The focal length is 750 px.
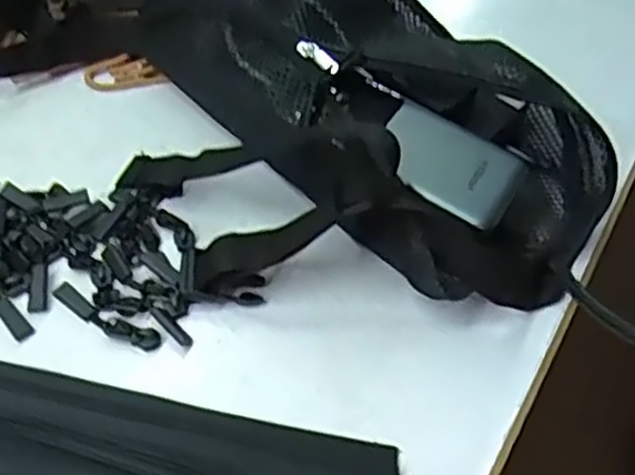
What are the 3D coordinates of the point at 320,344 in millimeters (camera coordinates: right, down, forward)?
(1, 52, 369)

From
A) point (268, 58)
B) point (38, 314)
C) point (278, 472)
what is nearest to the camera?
point (278, 472)

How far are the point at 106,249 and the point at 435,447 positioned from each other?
0.614ft

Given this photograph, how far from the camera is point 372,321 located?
0.379 m

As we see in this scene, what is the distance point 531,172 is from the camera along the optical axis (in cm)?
44.1

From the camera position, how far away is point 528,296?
0.390 metres

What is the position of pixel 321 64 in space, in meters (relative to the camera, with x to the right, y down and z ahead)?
(0.002, -0.091, 0.393)

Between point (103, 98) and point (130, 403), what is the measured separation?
0.199 meters

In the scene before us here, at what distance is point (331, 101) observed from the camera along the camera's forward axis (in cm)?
38.6

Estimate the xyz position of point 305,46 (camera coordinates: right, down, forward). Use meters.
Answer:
(-0.006, -0.100, 0.391)

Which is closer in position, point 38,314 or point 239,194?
point 38,314

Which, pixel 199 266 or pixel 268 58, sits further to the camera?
pixel 268 58

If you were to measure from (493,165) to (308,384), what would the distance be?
0.142 meters

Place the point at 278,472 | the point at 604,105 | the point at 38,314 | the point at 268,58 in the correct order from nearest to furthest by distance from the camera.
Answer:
the point at 278,472, the point at 38,314, the point at 268,58, the point at 604,105

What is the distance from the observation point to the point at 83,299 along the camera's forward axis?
0.364 meters

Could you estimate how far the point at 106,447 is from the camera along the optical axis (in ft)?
1.031

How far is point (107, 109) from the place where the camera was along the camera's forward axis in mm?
442

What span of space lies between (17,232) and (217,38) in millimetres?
157

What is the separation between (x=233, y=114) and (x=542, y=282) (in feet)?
0.628

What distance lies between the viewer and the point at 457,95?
40.9 centimetres

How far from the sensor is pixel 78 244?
379mm

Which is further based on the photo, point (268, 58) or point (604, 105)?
point (604, 105)

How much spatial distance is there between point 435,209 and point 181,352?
141 mm
